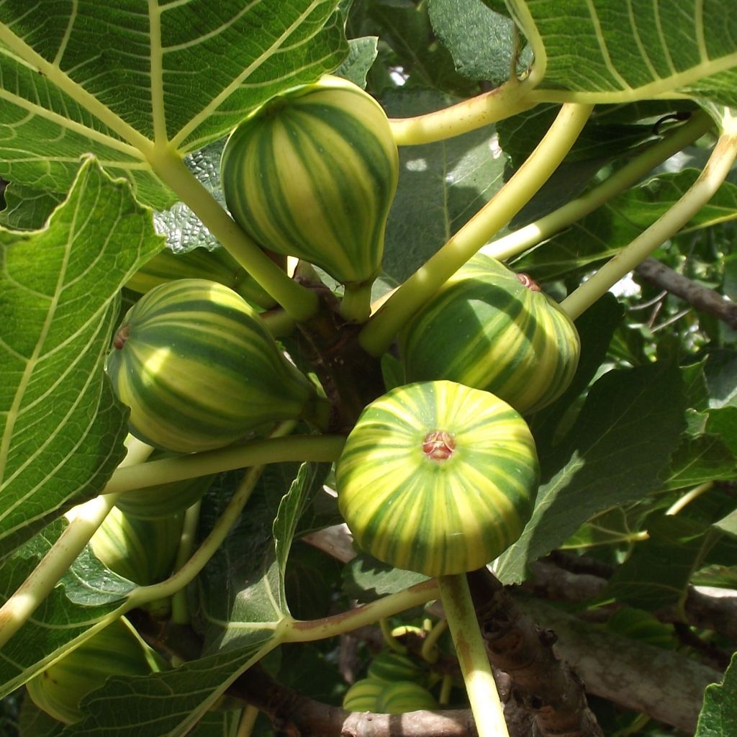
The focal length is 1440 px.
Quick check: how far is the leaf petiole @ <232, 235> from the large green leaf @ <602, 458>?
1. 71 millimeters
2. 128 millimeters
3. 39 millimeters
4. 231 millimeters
2. 128 millimeters
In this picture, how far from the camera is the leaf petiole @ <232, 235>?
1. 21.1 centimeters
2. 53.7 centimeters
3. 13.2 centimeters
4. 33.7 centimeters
4. 33.7 centimeters
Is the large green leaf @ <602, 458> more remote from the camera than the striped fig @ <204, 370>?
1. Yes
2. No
1. Yes
